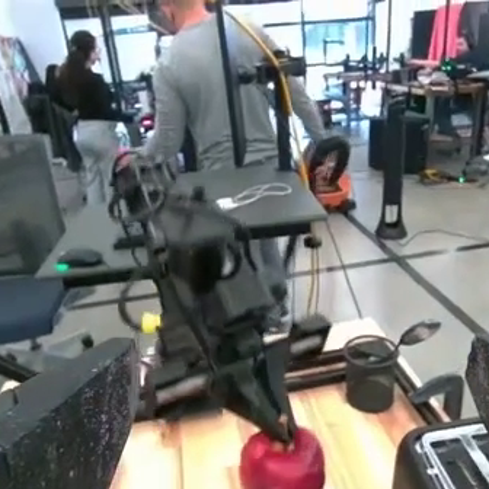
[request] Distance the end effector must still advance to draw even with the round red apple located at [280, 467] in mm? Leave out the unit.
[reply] 201
